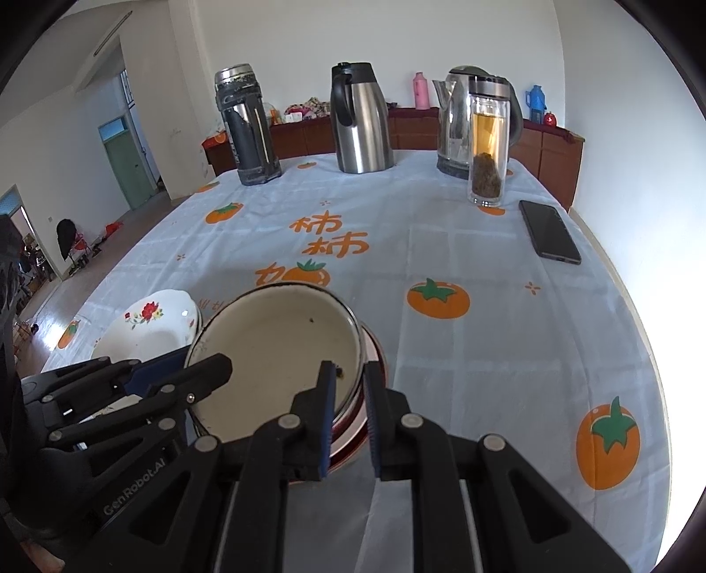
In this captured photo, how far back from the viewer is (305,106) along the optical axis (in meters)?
2.090

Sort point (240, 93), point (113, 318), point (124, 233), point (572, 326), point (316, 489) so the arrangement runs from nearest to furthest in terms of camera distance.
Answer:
point (316, 489)
point (572, 326)
point (113, 318)
point (240, 93)
point (124, 233)

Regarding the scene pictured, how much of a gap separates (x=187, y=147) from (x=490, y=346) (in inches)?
155.08

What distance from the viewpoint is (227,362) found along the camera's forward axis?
0.458 feet

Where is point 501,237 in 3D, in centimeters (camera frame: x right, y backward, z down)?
(21.3, -31.9, -8.8)

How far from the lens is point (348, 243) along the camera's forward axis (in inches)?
13.82

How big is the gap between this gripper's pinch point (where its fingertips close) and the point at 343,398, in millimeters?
13

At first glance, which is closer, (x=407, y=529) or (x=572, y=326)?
(x=407, y=529)

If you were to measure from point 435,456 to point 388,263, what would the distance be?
266mm

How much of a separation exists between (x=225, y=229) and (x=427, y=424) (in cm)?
48.9

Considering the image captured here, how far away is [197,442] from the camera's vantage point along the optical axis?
64mm

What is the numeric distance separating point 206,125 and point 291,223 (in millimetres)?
3269

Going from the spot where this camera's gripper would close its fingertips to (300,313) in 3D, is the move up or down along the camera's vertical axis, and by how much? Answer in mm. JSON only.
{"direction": "up", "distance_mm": 29}

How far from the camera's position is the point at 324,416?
82mm

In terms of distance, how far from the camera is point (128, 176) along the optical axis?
4.016 meters

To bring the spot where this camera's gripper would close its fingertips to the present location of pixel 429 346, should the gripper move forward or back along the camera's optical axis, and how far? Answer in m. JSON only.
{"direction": "forward", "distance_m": 0.093}

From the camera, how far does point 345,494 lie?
0.482 feet

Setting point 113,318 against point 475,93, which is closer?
point 475,93

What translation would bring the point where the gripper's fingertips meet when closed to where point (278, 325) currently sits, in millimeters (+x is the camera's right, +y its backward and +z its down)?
(-44, -42, -21)

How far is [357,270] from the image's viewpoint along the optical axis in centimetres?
30.9

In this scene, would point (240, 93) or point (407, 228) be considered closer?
point (407, 228)

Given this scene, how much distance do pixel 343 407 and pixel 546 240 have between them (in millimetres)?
358

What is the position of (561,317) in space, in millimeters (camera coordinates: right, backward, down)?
(223, -213, 16)

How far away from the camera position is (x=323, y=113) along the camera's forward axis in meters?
2.056

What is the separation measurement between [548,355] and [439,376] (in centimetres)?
10.9

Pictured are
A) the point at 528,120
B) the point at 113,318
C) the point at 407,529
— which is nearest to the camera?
the point at 407,529

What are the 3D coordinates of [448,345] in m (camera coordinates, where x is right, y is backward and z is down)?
(0.090, -0.220, 0.038)
